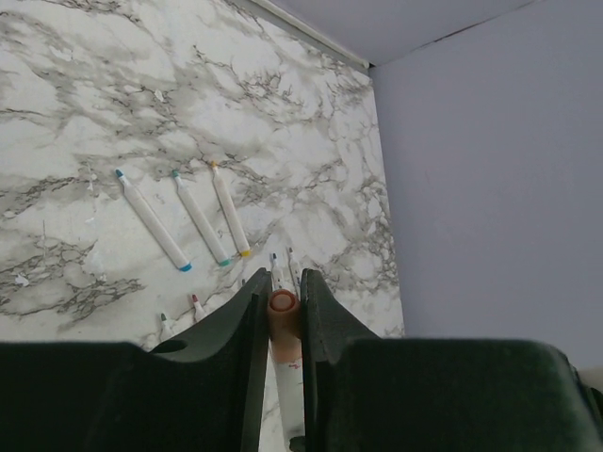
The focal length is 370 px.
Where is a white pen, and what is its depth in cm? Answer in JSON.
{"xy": [200, 220], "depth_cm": 37.7}
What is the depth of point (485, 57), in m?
0.685
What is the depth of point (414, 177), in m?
0.777
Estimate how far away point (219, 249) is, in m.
0.390
